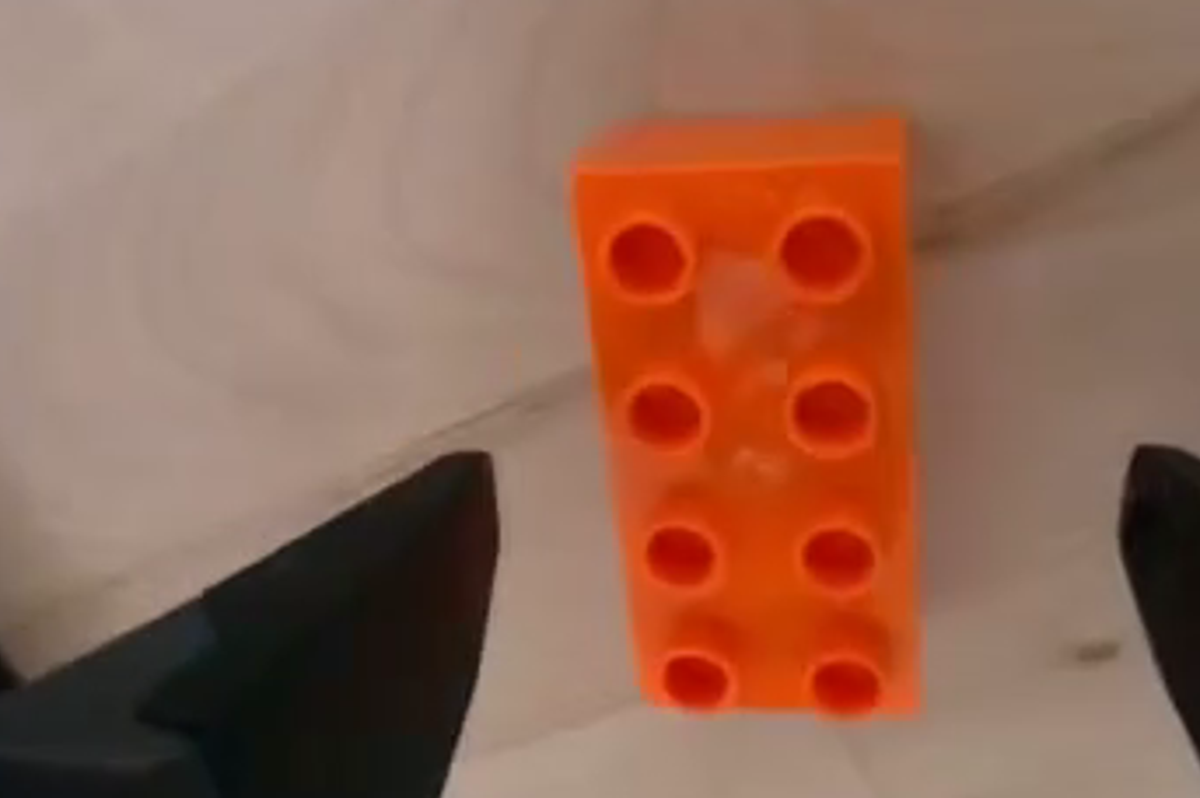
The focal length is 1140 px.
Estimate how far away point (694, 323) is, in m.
0.114
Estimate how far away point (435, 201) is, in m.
0.137
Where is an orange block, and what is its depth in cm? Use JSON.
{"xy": [743, 414], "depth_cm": 11.6}
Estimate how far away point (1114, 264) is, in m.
0.126
